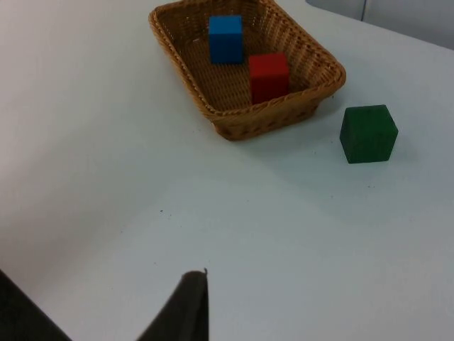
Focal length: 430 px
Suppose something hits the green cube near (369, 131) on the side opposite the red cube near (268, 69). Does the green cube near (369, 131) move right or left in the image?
left
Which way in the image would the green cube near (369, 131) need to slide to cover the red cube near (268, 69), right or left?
left
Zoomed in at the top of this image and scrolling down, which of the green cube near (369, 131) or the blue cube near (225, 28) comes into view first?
the blue cube
